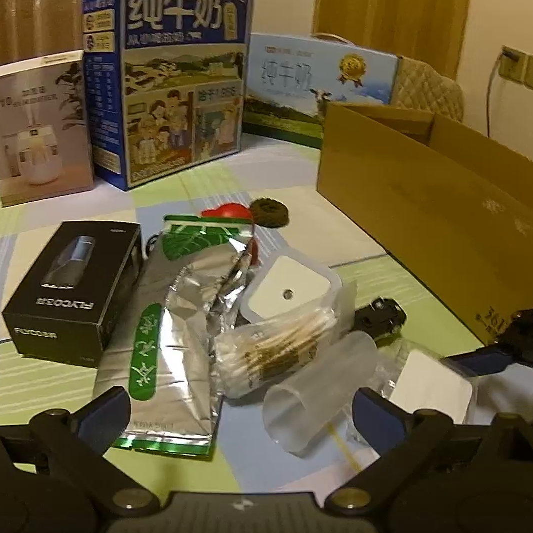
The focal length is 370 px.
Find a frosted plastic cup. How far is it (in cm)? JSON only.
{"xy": [297, 407], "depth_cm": 19.5}
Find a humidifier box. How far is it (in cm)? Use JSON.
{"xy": [34, 100], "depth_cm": 34.2}
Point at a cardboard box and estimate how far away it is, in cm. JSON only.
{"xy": [500, 238], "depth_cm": 24.1}
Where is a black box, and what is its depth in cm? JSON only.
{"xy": [65, 307], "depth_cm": 23.2}
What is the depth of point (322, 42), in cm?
49.6
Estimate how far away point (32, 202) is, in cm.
42.2
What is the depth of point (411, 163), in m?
0.311
